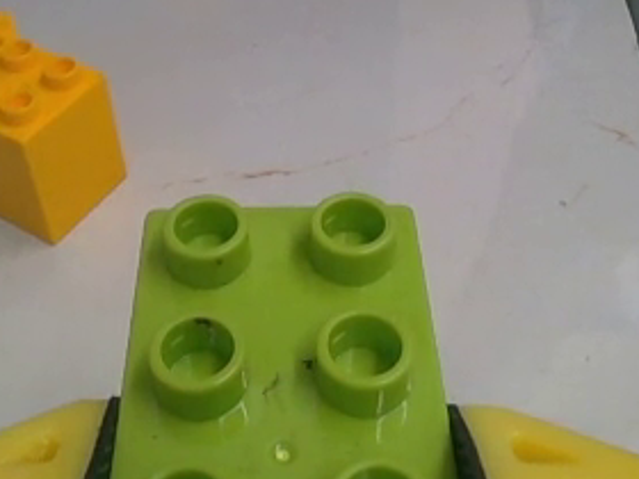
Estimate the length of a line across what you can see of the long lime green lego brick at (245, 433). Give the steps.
Physical size: about 3.1 cm
Opposite edges: (117, 433), (448, 433)
Apparent size = 448 - 117 = 331 px
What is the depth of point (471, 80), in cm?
29.0
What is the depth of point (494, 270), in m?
0.231
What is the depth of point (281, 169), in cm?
26.3
